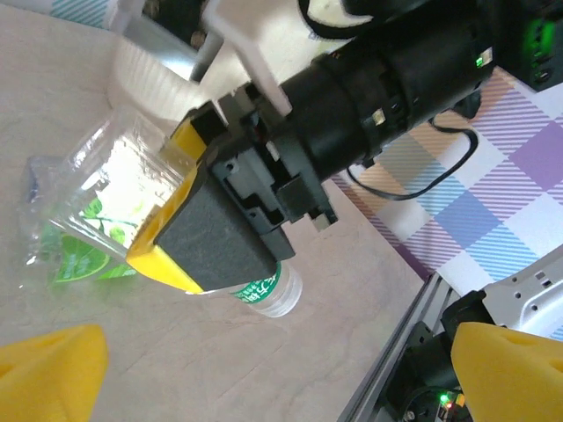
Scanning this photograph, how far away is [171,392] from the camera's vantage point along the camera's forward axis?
279 millimetres

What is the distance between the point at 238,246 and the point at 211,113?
9.0cm

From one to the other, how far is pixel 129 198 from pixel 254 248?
67mm

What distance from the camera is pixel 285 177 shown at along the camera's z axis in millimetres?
147

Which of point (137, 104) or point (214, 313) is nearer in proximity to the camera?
point (214, 313)

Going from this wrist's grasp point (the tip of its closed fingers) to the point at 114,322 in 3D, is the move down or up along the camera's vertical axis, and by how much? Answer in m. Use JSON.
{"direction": "down", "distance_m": 0.058}

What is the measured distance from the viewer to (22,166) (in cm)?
33.7

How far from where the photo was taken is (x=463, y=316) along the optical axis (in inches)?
15.93

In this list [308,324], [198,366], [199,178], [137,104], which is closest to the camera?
[199,178]

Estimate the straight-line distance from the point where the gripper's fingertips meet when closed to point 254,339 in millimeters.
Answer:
285

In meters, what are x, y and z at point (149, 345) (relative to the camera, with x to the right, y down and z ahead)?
(-0.109, 0.114, 0.294)

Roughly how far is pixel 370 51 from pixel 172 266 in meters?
0.134

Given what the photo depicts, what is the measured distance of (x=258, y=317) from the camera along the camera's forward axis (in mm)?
381

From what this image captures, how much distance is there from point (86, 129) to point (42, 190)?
0.156 metres

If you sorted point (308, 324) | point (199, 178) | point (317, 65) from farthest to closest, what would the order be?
point (308, 324) > point (317, 65) > point (199, 178)

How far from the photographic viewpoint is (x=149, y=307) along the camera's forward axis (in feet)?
1.041

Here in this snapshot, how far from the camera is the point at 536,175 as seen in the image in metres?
0.611

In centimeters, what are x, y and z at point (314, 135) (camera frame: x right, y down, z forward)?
(1.8, -3.5, 15.9)

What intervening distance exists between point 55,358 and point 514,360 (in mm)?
96

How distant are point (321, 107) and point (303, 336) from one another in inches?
12.21

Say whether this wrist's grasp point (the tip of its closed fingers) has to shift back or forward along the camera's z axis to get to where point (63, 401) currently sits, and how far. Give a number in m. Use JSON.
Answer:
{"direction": "back", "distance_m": 0.017}

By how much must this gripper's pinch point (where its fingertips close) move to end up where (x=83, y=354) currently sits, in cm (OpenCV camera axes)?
(-4.7, -0.1, -1.0)

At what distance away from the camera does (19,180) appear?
32.6 centimetres

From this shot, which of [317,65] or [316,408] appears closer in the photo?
[317,65]

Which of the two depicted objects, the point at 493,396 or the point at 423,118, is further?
the point at 423,118

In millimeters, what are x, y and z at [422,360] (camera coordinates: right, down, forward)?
(190, 192, 446)

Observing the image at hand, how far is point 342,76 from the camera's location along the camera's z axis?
0.159 meters
